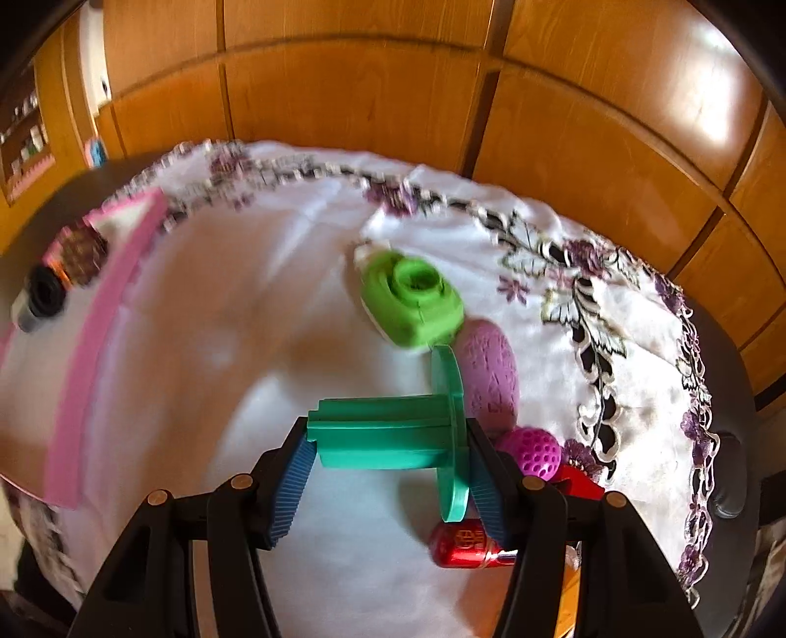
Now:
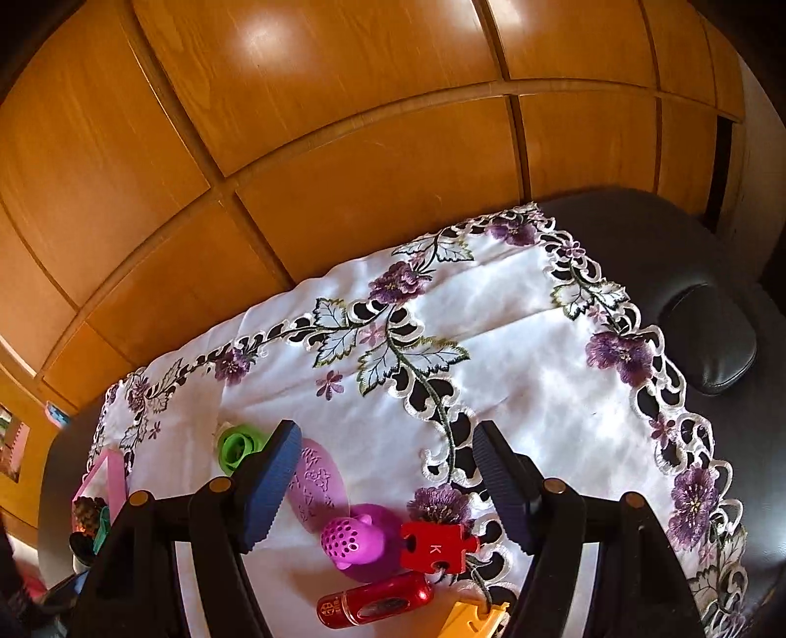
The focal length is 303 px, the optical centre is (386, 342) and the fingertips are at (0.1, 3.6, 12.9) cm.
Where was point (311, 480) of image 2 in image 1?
[501, 369]
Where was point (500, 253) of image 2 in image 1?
[656, 302]
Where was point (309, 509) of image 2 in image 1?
[490, 401]
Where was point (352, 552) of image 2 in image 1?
[549, 473]
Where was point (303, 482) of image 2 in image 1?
[493, 365]
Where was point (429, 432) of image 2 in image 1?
[589, 394]
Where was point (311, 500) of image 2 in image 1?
[496, 391]
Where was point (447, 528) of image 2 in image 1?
[593, 487]
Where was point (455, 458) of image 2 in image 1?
[599, 429]
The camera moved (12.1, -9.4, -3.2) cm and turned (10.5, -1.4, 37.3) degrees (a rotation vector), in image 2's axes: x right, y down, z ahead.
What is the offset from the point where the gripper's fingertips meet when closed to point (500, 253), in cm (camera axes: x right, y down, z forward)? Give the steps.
Match in image 1: (656, 302)
Lens distortion: too large to triangulate
Depth ≈ 29.0 cm
Right of the camera ≈ 11.9 cm
Down from the camera ≈ -9.3 cm
Offset = (right, down, depth) - fingertips = (11.9, -9.3, 29.0) - (0.1, 3.6, 12.9) = (11.8, -12.9, 16.1) cm
Would closing now pinch that exact spot? no
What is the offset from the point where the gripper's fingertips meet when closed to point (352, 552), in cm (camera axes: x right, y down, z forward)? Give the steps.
Match in image 1: (549, 473)
Lens distortion: too large to triangulate
Depth ≈ 13.6 cm
Right of the camera ≈ -1.8 cm
Down from the camera ≈ 11.5 cm
Offset = (right, down, depth) - fingertips = (-1.8, 11.5, 13.6) - (0.1, 3.6, 12.9) = (-1.9, 7.9, 0.7) cm
Would closing now pinch that exact spot? no
